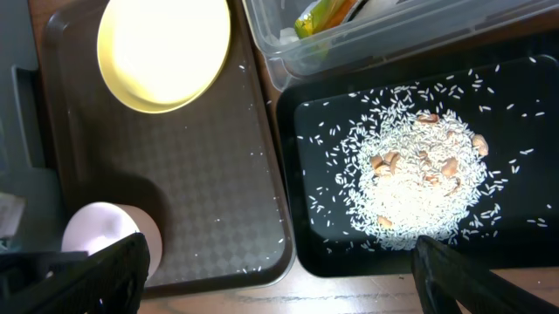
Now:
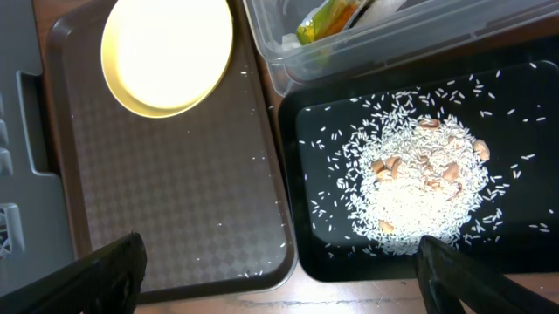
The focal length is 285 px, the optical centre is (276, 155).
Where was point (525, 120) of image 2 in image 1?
[524, 115]
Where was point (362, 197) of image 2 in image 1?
[360, 192]
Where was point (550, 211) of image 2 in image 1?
[548, 206]
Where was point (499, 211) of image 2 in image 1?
[497, 206]
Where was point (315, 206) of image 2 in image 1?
[314, 201]
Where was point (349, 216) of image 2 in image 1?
[348, 212]
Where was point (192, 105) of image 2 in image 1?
[190, 101]
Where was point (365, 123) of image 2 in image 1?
[364, 118]
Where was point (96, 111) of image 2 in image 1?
[93, 106]
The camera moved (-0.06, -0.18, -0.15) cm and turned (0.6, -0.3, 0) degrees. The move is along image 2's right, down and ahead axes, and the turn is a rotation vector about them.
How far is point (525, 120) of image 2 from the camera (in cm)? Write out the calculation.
In image 1: (524, 115)
Lens distortion: small
Corrected for the turn = (524, 115) rotated by (-0.6, 0.3, 0) degrees = (526, 118)
Parallax in y = 118 - 120 = -2 px, too small to triangulate
Depth by eye ≈ 25.9 cm
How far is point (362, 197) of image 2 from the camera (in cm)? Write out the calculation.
In image 1: (360, 192)
Lens distortion: small
Corrected for the turn = (360, 192) rotated by (-0.6, 0.3, 0) degrees = (362, 195)
Parallax in y = 195 - 197 = -2 px, too small to triangulate
Depth by eye ≈ 29.5 cm
